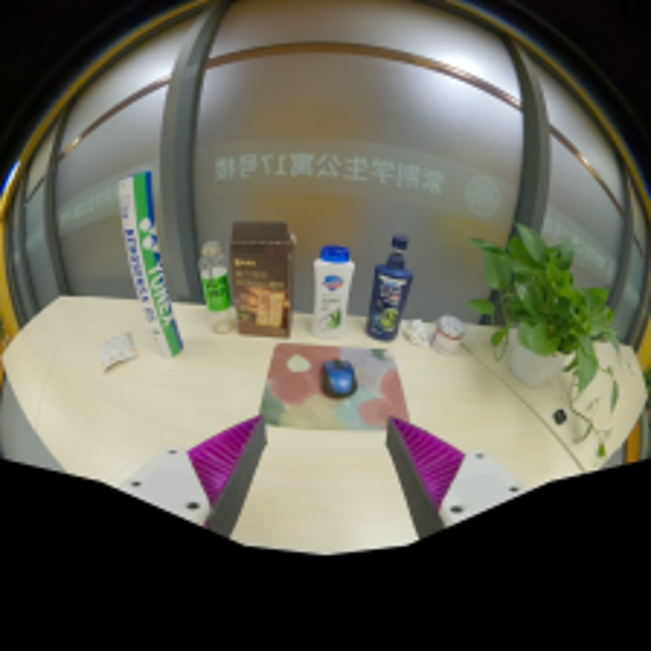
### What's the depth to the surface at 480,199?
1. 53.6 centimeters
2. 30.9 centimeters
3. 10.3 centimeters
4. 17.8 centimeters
1.

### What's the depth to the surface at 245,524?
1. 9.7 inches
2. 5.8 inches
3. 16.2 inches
1.

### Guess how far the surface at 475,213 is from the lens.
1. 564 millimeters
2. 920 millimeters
1.

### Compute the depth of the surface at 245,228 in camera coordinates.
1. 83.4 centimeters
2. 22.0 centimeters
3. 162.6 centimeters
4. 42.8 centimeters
4.

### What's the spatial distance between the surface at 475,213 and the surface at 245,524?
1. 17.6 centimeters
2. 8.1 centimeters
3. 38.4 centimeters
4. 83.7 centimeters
4.

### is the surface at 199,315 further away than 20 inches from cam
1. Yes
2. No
1.

